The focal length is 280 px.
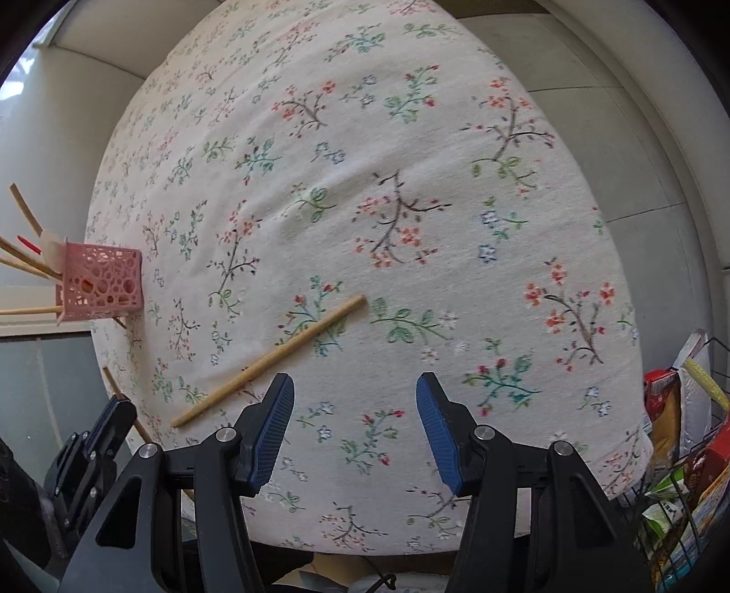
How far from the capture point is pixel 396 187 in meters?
0.142

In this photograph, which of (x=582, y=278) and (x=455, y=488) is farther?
(x=582, y=278)

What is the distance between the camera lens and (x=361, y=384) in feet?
0.510

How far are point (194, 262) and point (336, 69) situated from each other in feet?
0.629

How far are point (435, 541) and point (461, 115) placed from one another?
10.77 inches

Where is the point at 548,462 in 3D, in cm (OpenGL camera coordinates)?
(5.8, -4.6, -6.0)

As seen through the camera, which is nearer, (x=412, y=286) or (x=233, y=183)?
(x=412, y=286)

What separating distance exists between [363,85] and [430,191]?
3.75 inches

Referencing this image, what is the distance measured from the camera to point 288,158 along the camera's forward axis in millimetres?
167

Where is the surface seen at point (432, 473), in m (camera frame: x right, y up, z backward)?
(0.045, -0.098, -0.141)

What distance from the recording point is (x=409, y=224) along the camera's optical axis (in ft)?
0.466

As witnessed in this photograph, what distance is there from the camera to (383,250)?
147mm

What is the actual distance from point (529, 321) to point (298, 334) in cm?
13.2

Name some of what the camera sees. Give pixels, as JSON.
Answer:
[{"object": "holder", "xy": [103, 281]}]

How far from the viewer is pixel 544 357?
4.65 inches

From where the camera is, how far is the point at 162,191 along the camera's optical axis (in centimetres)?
22.7

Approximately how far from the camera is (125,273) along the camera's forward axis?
0.223 meters

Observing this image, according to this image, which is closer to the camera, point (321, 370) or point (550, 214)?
point (550, 214)
